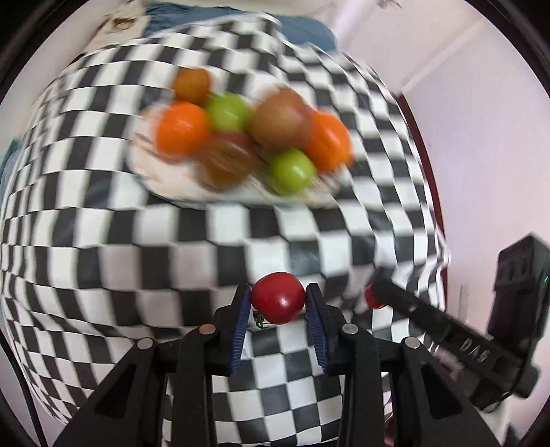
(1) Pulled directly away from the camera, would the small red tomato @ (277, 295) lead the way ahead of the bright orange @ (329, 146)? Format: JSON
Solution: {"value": "no"}
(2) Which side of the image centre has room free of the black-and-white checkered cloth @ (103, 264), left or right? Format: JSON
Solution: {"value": "right"}
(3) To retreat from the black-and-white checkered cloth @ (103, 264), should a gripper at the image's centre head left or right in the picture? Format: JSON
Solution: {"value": "right"}
